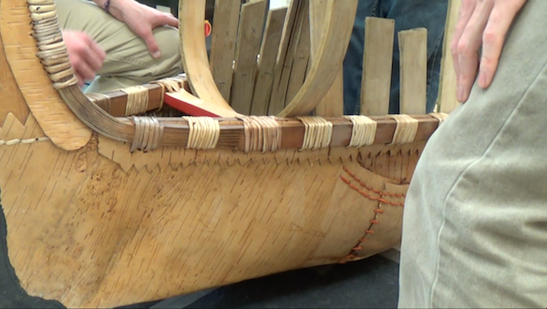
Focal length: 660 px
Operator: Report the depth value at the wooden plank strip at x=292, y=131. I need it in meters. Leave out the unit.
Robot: 1.69
